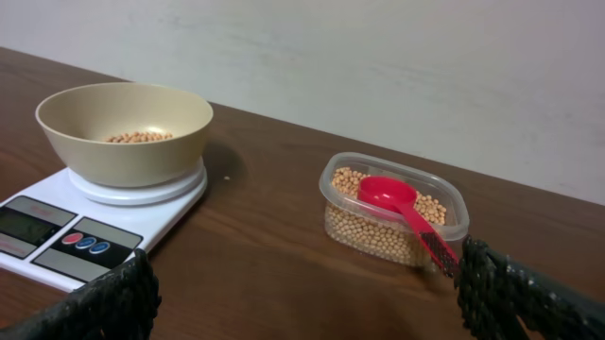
left/right shift for the scoop near (383, 192) (m)	right 0.095
L/R of the white digital scale near (77, 223) w.r.t. gripper	left
the bowl near (91, 112) left-right relation to gripper	left
